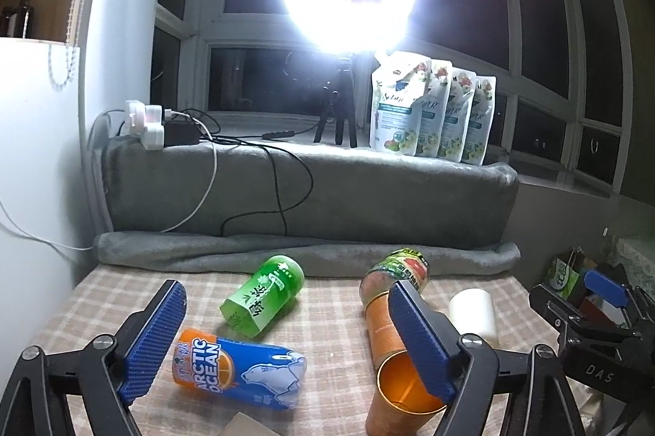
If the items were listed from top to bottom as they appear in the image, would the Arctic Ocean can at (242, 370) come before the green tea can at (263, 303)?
no
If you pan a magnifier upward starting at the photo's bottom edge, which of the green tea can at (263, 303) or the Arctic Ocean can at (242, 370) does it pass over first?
the Arctic Ocean can
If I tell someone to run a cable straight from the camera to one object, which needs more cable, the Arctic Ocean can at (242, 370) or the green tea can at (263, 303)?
the green tea can
